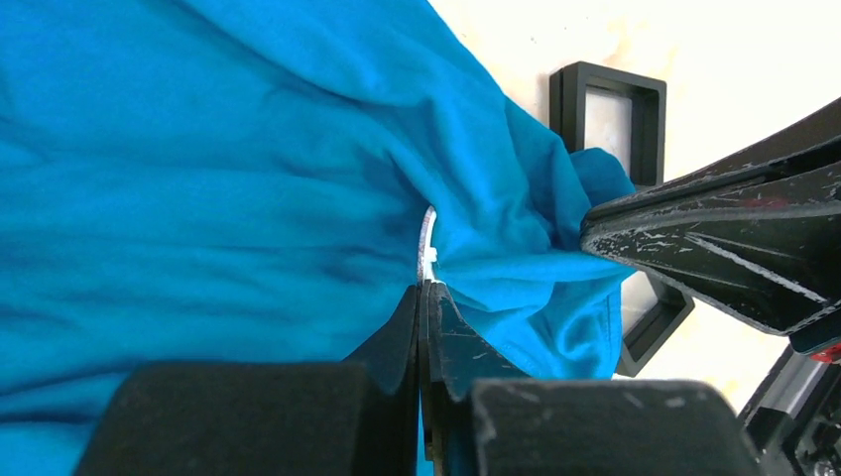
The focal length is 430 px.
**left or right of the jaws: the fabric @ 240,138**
left

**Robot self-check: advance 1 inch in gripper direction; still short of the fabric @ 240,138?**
yes

